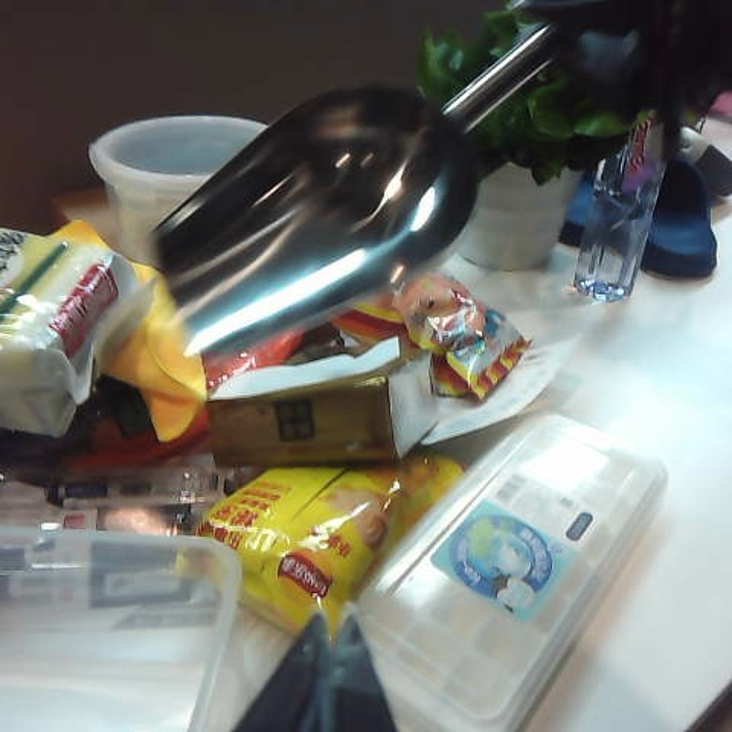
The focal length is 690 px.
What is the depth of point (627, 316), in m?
0.710
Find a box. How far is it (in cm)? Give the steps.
Location: (340, 407)
Edges: (210, 430), (431, 392)
Size in pixels = √((431 − 210)² + (430 − 392)²) = 224 px
Real size ≈ 15.4 cm
Distance = focal length × real size / size in pixels = 690 × 15.4 / 224 = 47.4 cm
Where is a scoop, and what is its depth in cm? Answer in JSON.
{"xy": [351, 197], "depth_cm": 32.9}
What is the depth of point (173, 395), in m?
0.452
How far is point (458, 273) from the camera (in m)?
0.773
